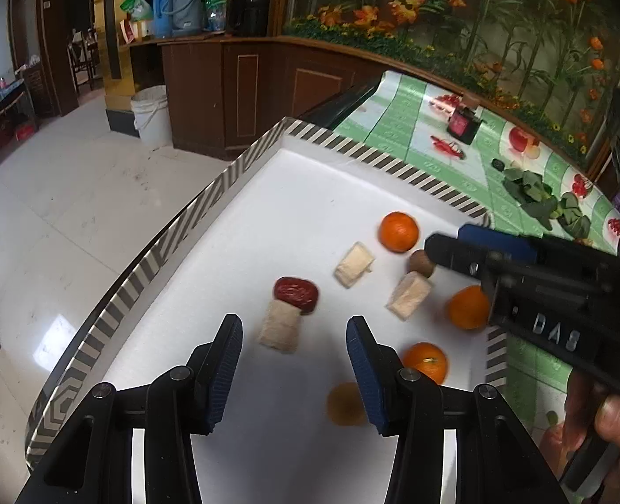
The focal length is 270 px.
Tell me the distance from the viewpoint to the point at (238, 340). 11.0 centimetres.
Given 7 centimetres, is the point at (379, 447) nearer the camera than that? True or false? False.
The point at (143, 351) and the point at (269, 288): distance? 8.8 centimetres.
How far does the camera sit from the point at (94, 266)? 93.5 centimetres.
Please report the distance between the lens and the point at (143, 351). 12.7 centimetres.
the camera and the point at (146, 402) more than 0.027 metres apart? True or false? True.
